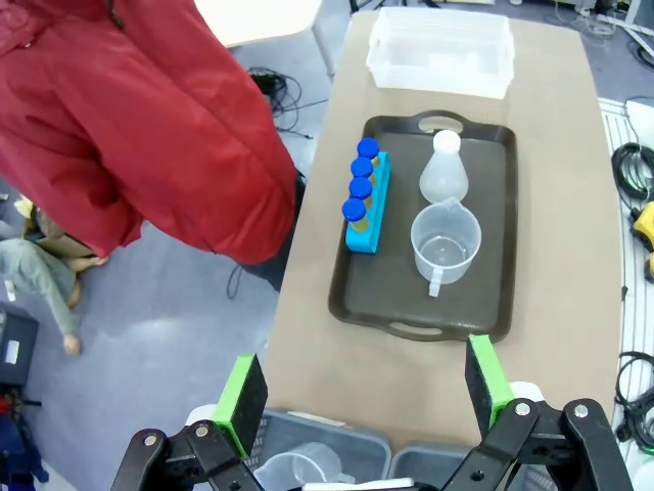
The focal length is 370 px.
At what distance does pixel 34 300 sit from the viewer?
6.784ft

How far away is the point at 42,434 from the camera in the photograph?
1.72 metres

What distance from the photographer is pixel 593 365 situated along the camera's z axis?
47.3 cm

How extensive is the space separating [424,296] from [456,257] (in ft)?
0.27

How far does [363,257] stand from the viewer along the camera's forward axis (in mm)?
621

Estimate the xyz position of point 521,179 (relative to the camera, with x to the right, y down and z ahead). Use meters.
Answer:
(0.344, -0.129, 0.599)

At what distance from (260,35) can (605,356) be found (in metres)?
1.09

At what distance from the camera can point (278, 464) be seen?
1.453 ft

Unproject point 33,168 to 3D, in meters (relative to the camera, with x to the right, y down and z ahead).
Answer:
(-0.404, -0.113, 0.381)

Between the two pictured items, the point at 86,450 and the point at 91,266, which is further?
the point at 91,266

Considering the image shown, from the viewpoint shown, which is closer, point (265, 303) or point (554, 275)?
point (554, 275)

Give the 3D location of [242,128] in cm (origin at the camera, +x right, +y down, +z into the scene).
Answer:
(-16.2, -22.8, 65.0)

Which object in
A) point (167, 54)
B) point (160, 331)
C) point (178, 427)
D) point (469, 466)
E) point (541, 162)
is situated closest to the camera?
point (469, 466)

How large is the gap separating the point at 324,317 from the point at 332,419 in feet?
0.56

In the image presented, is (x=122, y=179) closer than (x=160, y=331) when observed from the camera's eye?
Yes

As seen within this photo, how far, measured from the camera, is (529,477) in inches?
16.91

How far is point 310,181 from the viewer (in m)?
0.69

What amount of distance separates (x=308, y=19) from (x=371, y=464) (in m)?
1.03

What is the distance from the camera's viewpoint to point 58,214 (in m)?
0.46

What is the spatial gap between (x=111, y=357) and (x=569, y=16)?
343.3 centimetres

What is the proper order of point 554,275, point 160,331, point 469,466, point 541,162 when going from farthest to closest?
point 160,331
point 541,162
point 554,275
point 469,466

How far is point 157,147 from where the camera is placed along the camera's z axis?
51.0cm

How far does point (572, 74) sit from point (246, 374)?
2.894ft
